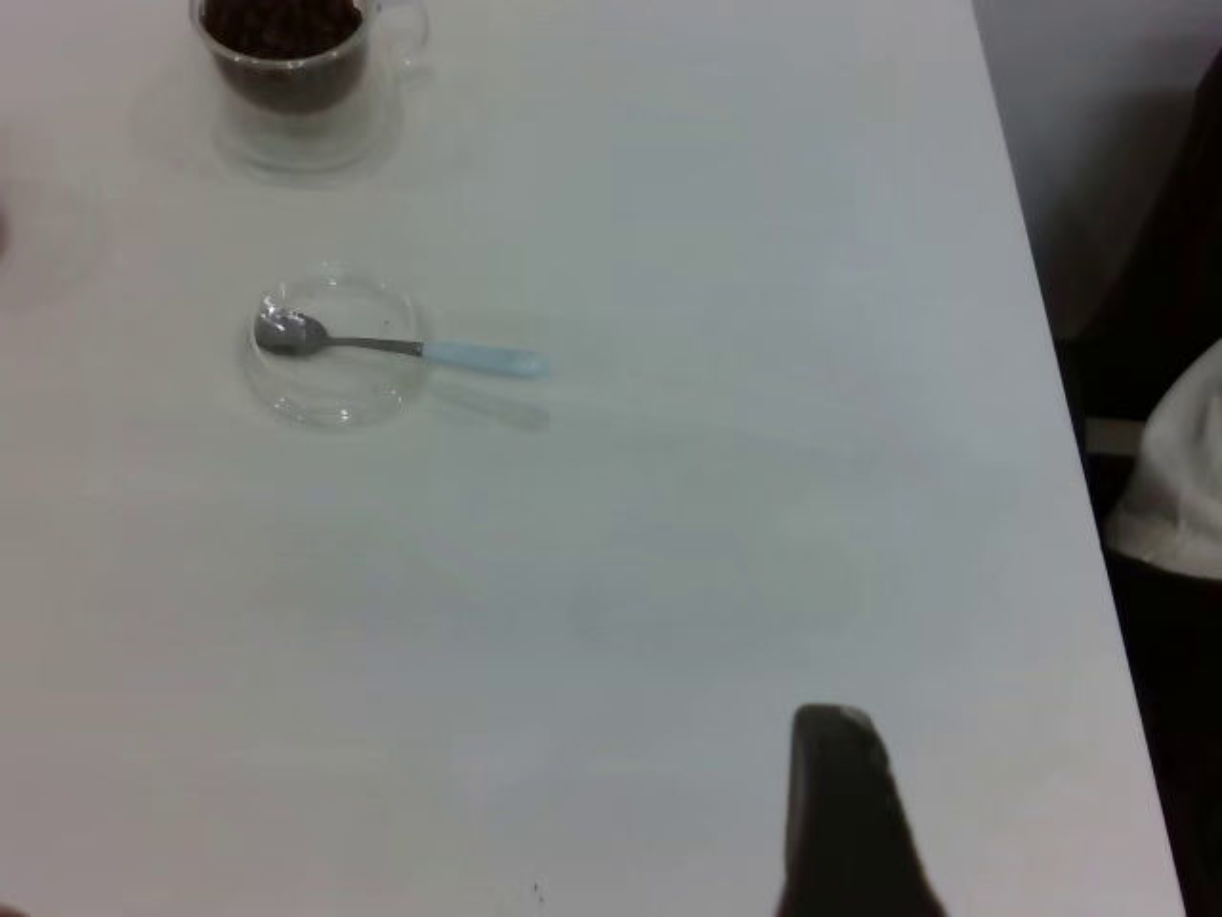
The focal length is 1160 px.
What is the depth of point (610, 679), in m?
0.484
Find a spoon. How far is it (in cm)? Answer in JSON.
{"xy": [287, 333], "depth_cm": 55.2}
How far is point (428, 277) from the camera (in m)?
0.582
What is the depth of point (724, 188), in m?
0.629
